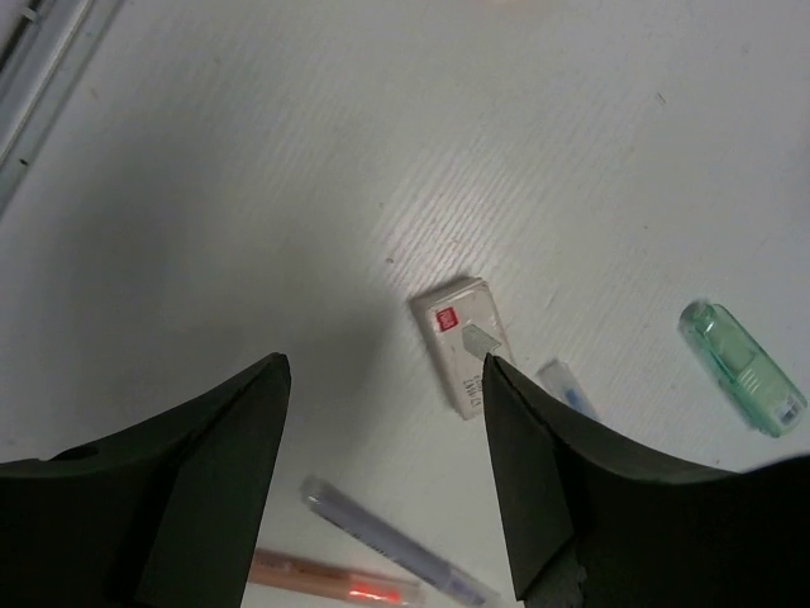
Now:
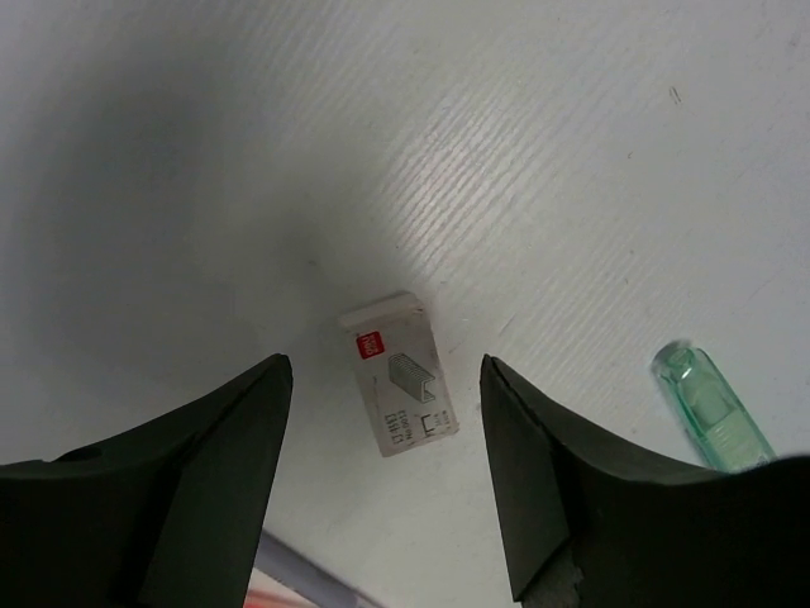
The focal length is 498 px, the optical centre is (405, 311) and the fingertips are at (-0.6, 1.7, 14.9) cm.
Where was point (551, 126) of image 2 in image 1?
[566, 132]
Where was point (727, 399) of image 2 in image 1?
[749, 346]
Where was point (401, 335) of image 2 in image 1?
[471, 309]
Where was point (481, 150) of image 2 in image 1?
[513, 156]
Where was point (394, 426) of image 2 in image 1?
[471, 390]
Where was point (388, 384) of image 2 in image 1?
[463, 352]
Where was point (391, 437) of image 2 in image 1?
[470, 401]
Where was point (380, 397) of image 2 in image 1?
[457, 364]
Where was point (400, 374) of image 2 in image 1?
[472, 343]
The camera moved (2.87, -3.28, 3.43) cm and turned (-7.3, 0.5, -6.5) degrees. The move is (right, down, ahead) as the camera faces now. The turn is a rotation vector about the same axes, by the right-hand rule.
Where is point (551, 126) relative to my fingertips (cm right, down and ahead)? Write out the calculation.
Match in image 1: (566, 132)
Lens distortion: small
With the camera's turn undone = (566, 132) rotated by (7.3, -0.5, 6.5) degrees = (594, 78)
Parallax in y = 78 - 126 = -48 px
Pixels from centre = 78 - 311 = -233 px
Depth = (focal length * move down - pixels from centre * move ahead) / parallax = (498 * (-3.28) - (-233) * 3.43) / (-48) = (-1633.44 - (-799.19)) / (-48) = -834.25 / (-48) = 17.4 cm
Right of the camera = (x - centre x) * depth / focal length = (551 - 405) * 17.4 / 498 = 5.1 cm
Down from the camera = (y - centre y) * depth / focal length = (126 - 311) * 17.4 / 498 = -6.5 cm
From the fingertips = (right, down, depth) - fingertips = (5.1, -6.5, 17.4) - (-0.6, 1.7, 14.9) = (5.7, -8.2, 2.5) cm
Would closing now pinch that exact spot? no
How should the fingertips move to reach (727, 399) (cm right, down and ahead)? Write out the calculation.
Match in image 1: (749, 346)
Lens distortion: small
With the camera's turn undone = (749, 346) rotated by (7.3, -0.5, 6.5) degrees = (738, 321)
Parallax in y = 321 - 399 = -78 px
Pixels from centre = 321 - 311 = 10 px
Depth = (focal length * move down - pixels from centre * move ahead) / parallax = (498 * (-3.28) - 10 * 3.43) / (-78) = (-1633.44 - 34.3) / (-78) = -1667.74 / (-78) = 21.4 cm
Right of the camera: about 14.1 cm
Down from the camera: about 3.8 cm
From the fingertips = (right, down, depth) - fingertips = (14.1, 3.8, 21.4) - (-0.6, 1.7, 14.9) = (14.7, 2.1, 6.5) cm
Would closing now pinch that exact spot? no
